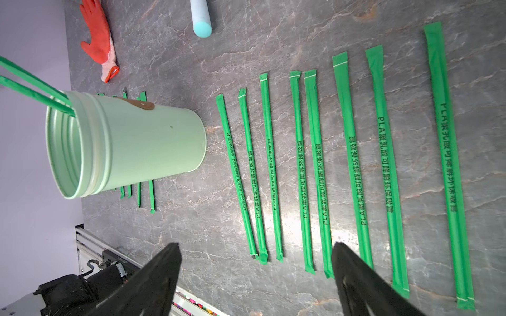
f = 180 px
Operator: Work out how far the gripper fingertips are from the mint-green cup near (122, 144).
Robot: 0.177 m in a straight line.
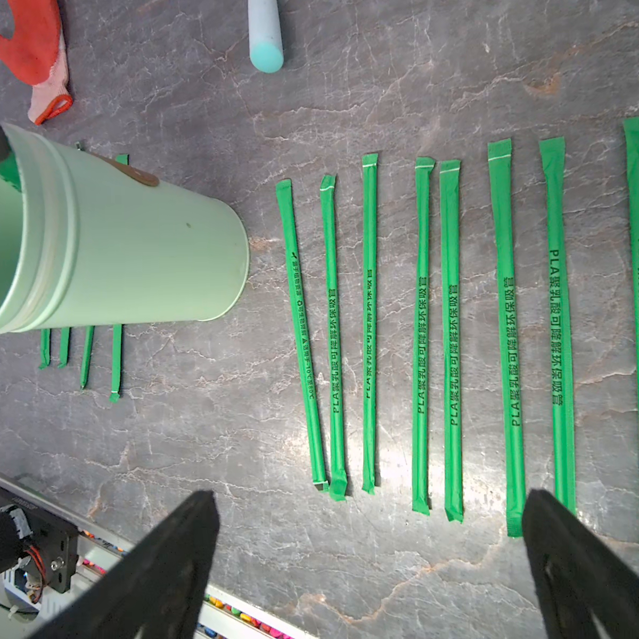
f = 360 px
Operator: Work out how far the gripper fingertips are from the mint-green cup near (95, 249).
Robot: 0.199 m in a straight line.
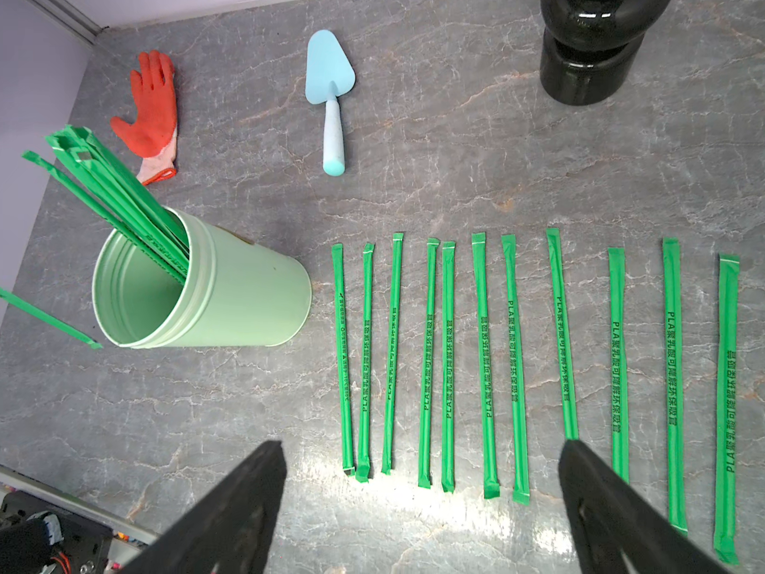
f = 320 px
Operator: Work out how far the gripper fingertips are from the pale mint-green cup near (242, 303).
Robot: 0.264 m in a straight line.
